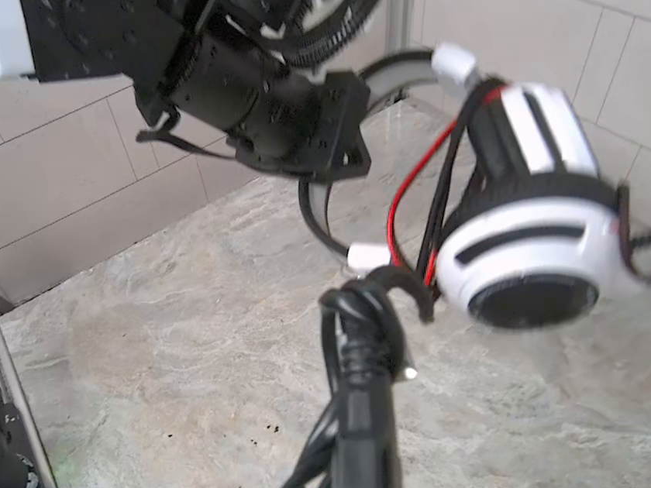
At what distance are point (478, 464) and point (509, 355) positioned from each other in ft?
0.414

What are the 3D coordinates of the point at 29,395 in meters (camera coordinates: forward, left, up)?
(0.557, 0.343, -0.164)

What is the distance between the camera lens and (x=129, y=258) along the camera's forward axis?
2.315 feet

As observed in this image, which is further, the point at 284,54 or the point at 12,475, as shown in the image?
the point at 12,475

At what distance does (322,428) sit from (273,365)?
49.6cm

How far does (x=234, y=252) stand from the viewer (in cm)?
70.1

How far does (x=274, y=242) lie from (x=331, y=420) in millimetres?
624

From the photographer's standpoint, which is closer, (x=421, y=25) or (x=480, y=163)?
(x=480, y=163)

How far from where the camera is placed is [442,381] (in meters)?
0.551

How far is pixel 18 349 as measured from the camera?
0.605m

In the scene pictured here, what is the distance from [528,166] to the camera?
300 mm

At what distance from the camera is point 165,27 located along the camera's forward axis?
0.278 meters

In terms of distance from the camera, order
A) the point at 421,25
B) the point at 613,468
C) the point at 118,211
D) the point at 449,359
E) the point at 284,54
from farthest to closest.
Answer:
the point at 421,25 > the point at 118,211 > the point at 449,359 > the point at 613,468 > the point at 284,54

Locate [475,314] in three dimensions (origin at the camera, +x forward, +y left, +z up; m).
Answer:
(0.307, -0.084, -0.040)

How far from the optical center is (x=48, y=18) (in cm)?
24.4

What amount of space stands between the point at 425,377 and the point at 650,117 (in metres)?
0.393

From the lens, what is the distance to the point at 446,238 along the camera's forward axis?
0.310 m

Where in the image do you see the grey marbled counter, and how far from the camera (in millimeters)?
(518,458), 491 millimeters
